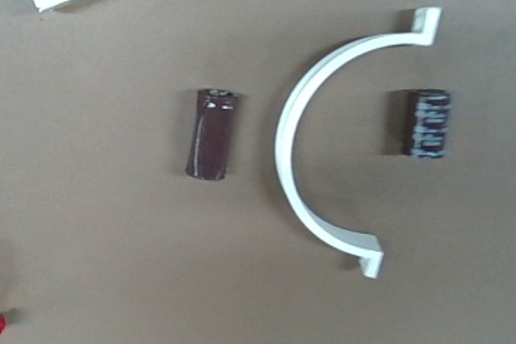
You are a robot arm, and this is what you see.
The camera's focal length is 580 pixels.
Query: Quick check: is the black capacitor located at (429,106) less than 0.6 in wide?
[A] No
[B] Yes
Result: A
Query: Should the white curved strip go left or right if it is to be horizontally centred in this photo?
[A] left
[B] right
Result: A
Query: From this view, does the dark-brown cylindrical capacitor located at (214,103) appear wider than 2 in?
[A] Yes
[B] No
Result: B
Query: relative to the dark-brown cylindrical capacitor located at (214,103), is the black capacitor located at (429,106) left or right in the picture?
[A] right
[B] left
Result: A
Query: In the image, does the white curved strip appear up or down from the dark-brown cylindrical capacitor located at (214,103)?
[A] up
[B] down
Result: B
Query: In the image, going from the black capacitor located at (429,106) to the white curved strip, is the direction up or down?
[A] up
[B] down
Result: B
